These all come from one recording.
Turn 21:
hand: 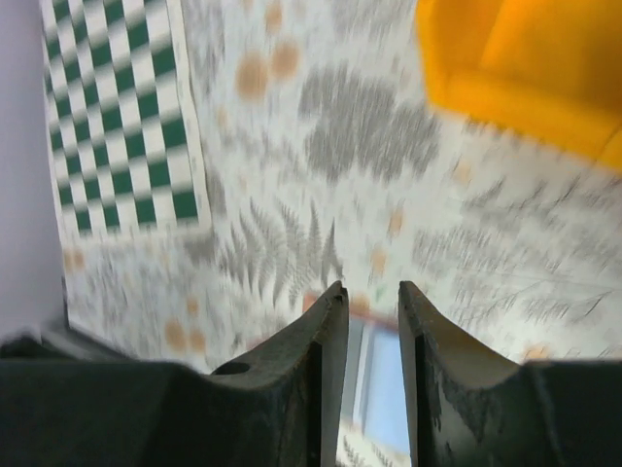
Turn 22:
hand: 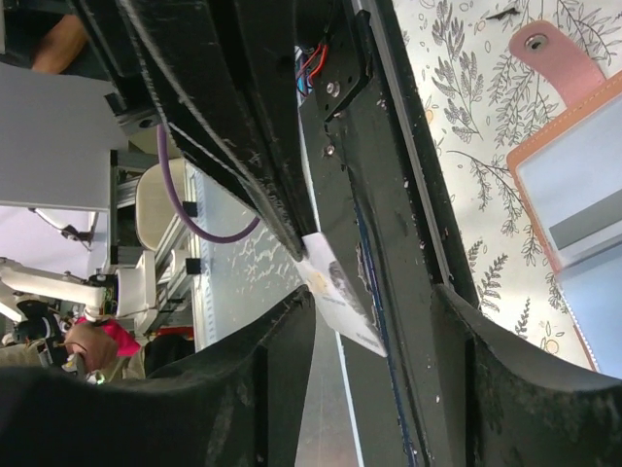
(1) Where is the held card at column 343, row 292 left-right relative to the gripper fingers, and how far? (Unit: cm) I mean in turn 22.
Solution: left by 1.2 cm
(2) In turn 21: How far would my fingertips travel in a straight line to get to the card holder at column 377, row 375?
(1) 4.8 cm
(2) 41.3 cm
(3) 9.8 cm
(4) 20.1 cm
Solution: (4) 20.1 cm
